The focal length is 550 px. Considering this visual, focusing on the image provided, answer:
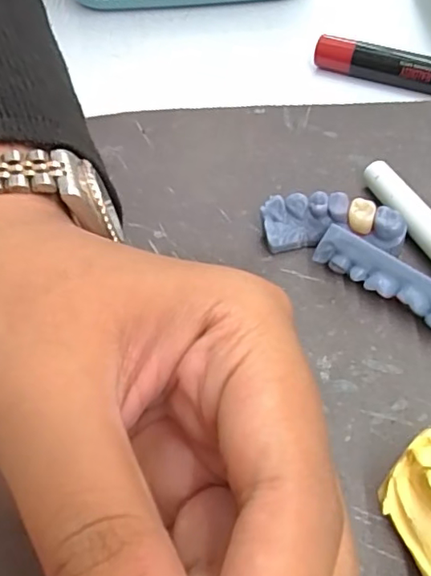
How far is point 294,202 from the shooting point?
195 mm

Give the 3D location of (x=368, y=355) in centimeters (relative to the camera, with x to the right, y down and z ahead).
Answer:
(4.9, 2.1, 17.3)

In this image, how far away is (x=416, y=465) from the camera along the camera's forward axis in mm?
132

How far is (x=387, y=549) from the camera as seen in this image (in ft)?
0.47

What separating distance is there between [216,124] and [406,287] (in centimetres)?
11.9

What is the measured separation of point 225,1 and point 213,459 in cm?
28.1

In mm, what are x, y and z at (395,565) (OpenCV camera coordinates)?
(45, 69, 140)

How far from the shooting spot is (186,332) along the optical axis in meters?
0.11

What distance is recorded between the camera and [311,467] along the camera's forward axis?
0.08 metres

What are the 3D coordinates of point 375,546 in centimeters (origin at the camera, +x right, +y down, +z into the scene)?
(4.1, 6.6, 14.3)

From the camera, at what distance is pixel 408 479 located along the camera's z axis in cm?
13.8

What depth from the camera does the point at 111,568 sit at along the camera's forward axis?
0.08 meters

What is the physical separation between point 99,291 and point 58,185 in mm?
53

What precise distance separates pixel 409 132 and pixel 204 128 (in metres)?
0.09

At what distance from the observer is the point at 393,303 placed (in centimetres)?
18.2

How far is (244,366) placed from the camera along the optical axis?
0.322ft

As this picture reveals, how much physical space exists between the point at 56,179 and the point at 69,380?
7.3 centimetres
